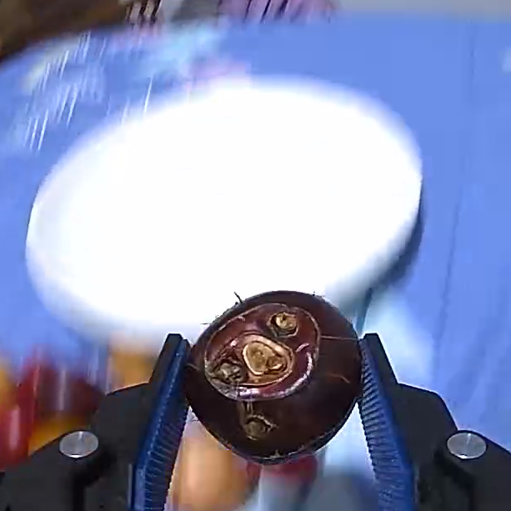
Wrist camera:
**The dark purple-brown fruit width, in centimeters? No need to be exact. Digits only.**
4

